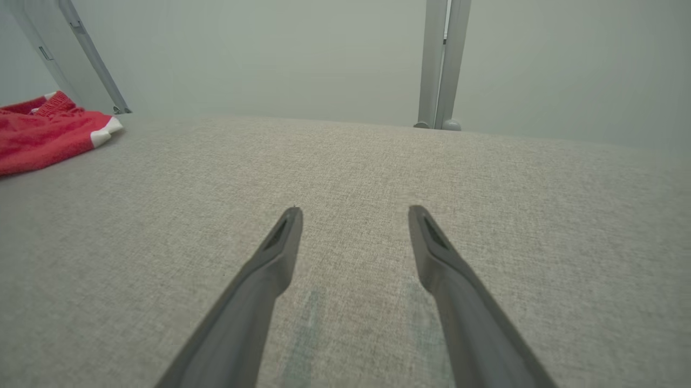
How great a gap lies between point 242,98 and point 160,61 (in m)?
0.246

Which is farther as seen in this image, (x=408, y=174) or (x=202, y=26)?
(x=202, y=26)

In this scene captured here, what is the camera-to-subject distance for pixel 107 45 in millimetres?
689

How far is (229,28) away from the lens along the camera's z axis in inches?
22.18

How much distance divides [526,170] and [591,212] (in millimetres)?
53

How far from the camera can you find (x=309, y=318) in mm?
118

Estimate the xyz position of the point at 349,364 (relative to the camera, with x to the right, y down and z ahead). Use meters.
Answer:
(0.002, 0.068, 0.103)

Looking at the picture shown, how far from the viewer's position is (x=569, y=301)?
11.5 centimetres

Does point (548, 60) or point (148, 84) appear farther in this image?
point (148, 84)

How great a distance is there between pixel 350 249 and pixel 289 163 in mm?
111

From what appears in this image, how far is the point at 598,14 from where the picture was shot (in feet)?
1.191

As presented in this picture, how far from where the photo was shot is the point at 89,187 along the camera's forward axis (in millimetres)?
223

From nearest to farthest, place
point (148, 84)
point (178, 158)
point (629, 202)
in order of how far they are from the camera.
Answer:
1. point (629, 202)
2. point (178, 158)
3. point (148, 84)

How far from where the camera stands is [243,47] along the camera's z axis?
0.578 m

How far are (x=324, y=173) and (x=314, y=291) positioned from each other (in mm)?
103

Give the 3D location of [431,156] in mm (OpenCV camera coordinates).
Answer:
(73, -30, 221)

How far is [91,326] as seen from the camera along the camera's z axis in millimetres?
123

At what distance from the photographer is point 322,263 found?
14.1 cm

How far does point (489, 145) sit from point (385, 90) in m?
0.343

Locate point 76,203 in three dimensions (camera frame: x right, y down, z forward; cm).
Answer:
(-21.6, 0.9, 20.7)

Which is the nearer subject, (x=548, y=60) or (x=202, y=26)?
(x=548, y=60)

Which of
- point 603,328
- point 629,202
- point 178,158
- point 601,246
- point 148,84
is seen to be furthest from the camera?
point 148,84

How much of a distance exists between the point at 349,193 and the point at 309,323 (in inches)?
3.61
